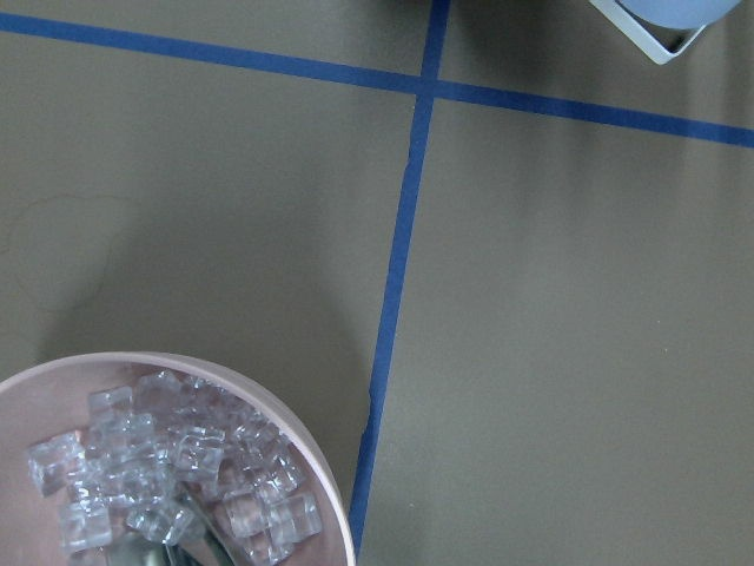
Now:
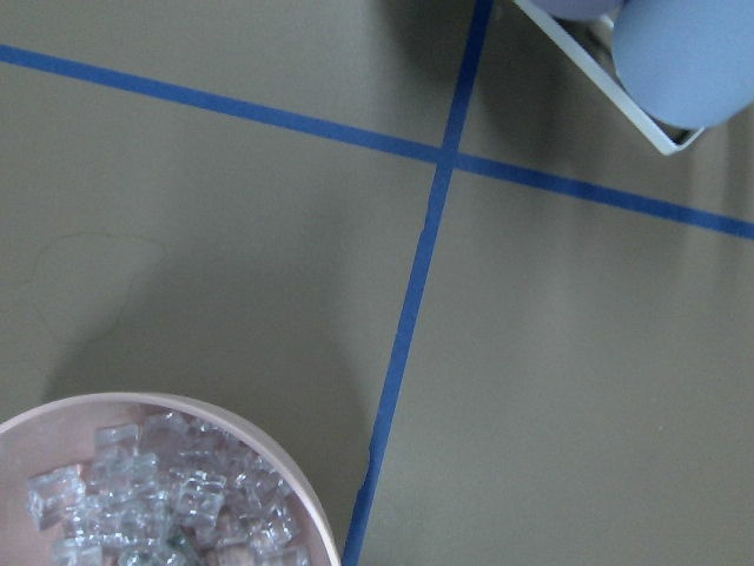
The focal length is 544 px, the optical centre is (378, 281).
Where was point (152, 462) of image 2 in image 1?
[148, 422]
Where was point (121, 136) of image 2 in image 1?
[84, 91]
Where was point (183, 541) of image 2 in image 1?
[189, 498]
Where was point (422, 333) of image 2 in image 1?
[414, 273]
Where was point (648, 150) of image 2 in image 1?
[641, 60]
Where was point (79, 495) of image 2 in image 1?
[80, 460]
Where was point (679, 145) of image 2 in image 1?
[673, 53]
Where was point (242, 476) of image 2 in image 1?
[240, 429]
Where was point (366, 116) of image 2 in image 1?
[338, 48]
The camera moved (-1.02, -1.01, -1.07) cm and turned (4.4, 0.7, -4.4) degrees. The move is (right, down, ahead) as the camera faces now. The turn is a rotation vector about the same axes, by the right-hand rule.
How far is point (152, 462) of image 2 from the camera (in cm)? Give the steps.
Same point in image 1: (148, 422)
Lens distortion: small
Without the rotation = (148, 422) rotated by (-4.4, -0.7, 4.4) degrees = (123, 449)
Parallax in x = 123 - 152 = -29 px
Pixels from centre = 123 - 378 = -255 px
Depth = (focal length × move right - pixels from centre × move ahead) / parallax = (544 × (-1.02) - (-255) × (-1.07)) / (-29) = (-554.88 - 272.85) / (-29) = -827.73 / (-29) = 28.5 cm
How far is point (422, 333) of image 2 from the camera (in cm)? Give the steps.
Same point in image 1: (414, 273)
Lens distortion: small
Without the rotation = (414, 273) rotated by (-4.4, -0.7, 4.4) degrees = (406, 317)
Parallax in x = 406 - 422 = -16 px
Pixels from centre = 406 - 378 = 28 px
Depth = (focal length × move right - pixels from centre × move ahead) / parallax = (544 × (-1.02) - 28 × (-1.07)) / (-16) = (-554.88 - (-29.96)) / (-16) = -524.92 / (-16) = 32.8 cm
